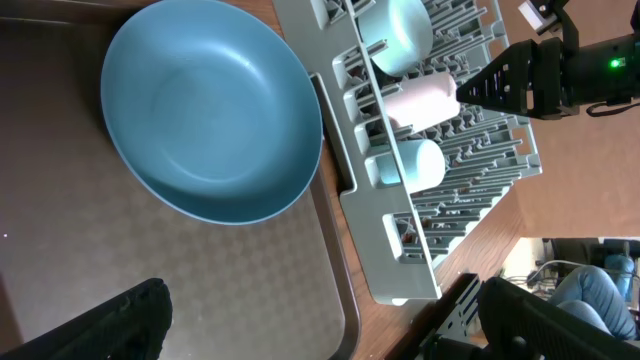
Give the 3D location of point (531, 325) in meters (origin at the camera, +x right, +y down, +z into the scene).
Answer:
(0.046, 0.032, 0.070)

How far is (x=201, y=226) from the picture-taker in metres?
0.302

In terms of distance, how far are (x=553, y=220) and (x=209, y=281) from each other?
2.830 ft

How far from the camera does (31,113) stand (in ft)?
0.764

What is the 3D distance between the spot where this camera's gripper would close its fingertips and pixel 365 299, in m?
0.363

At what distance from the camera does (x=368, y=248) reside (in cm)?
41.6

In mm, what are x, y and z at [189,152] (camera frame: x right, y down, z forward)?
(-123, -26, 301)

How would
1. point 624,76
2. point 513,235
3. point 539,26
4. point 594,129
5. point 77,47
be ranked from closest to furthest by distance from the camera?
1. point 77,47
2. point 624,76
3. point 539,26
4. point 594,129
5. point 513,235

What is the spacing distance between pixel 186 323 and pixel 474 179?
1.863ft

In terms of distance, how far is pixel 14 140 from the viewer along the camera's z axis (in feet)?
0.738

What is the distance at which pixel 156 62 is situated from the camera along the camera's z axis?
284 millimetres

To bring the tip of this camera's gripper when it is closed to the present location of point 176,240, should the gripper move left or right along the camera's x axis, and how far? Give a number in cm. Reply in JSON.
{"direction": "left", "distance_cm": 12.8}

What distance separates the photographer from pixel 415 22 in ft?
1.405

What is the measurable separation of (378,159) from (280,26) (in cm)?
20.4

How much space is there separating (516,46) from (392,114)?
149 millimetres

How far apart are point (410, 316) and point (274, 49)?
0.416 m

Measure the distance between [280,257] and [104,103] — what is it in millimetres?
216

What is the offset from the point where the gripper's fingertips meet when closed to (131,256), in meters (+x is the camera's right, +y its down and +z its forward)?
(-0.154, 0.028, 0.166)

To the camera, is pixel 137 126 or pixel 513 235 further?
pixel 513 235

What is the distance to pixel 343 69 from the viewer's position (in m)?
0.368

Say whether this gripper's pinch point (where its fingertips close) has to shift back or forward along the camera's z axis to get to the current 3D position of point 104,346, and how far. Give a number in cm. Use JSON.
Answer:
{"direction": "back", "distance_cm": 2.5}

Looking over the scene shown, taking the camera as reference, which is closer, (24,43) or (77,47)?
(24,43)

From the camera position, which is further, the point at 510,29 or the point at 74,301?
the point at 510,29

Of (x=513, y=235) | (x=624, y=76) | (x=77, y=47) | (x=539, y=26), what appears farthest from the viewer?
(x=513, y=235)

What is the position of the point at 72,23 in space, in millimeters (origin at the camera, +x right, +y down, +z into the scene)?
(-199, -125, 256)

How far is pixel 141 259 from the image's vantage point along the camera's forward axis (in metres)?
0.266

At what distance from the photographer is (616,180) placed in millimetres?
711
